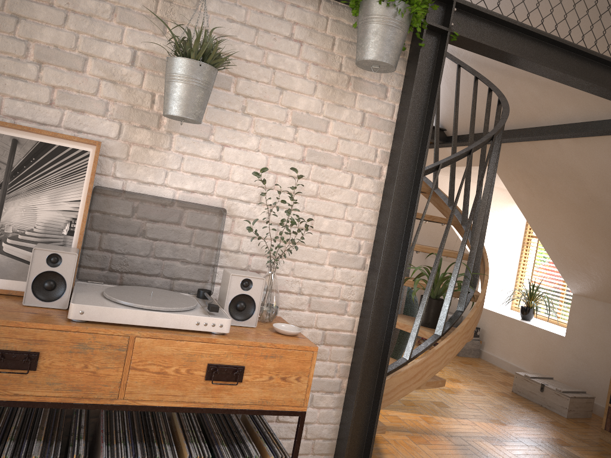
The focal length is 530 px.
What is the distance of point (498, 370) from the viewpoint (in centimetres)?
621

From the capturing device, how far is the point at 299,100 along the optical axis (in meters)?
2.27

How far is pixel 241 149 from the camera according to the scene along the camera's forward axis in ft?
7.19

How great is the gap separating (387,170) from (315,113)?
0.43 metres

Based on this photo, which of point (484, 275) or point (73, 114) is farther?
point (484, 275)

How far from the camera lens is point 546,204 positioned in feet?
16.1

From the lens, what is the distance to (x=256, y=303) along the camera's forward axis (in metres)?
1.97

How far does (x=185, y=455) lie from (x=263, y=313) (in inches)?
22.2

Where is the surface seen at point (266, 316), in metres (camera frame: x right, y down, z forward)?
(-0.15, 0.43, 2.07)

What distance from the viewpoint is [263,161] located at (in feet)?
7.30

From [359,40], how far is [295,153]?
0.54 metres

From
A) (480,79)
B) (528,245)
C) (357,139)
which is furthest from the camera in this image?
(528,245)

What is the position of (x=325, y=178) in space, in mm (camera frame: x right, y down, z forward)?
(88, -123, 2333)

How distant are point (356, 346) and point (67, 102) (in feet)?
5.18

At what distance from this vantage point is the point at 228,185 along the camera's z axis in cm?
218

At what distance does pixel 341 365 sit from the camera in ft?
7.92

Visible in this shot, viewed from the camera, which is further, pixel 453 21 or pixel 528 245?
pixel 528 245

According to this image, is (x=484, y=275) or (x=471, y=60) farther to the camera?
(x=471, y=60)

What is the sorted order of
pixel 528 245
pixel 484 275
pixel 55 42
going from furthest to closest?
pixel 528 245 > pixel 484 275 > pixel 55 42

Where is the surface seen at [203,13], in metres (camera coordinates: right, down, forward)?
(-0.40, -0.77, 2.10)

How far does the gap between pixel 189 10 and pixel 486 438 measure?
3630mm

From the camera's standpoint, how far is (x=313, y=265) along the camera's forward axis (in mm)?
2337

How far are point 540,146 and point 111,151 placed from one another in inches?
143
